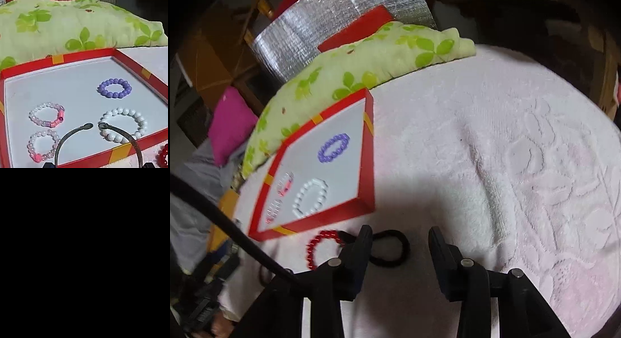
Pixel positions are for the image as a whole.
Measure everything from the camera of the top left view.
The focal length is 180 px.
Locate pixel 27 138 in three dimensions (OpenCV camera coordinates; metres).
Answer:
(-0.077, 0.070, 0.229)

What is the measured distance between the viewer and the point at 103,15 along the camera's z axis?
50.2 centimetres

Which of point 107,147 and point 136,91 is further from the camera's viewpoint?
point 136,91

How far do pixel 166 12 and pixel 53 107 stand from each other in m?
1.10

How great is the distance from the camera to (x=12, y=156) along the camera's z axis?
0.667 ft

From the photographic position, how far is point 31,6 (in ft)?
1.84

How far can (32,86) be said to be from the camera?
0.34 m

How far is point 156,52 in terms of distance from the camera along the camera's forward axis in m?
0.54

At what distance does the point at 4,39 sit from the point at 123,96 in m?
0.31

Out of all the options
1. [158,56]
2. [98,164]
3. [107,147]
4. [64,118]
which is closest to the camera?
[98,164]

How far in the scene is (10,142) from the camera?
22.4 centimetres

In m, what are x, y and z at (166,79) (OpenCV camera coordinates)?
(0.185, -0.016, 0.383)

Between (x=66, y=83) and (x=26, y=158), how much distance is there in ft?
0.57

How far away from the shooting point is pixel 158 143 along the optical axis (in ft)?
0.72

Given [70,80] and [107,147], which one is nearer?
[107,147]

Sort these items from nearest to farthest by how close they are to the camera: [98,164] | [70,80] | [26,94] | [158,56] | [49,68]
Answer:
1. [98,164]
2. [26,94]
3. [70,80]
4. [49,68]
5. [158,56]

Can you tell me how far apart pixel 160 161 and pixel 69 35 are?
1.220 ft

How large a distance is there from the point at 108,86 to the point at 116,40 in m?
0.23

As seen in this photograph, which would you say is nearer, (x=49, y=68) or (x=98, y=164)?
(x=98, y=164)

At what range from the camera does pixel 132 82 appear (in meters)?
0.35

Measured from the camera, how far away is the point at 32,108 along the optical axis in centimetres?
28.2

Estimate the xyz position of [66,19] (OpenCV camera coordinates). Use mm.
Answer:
(-49, -173, 468)

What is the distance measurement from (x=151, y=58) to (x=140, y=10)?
0.77 metres
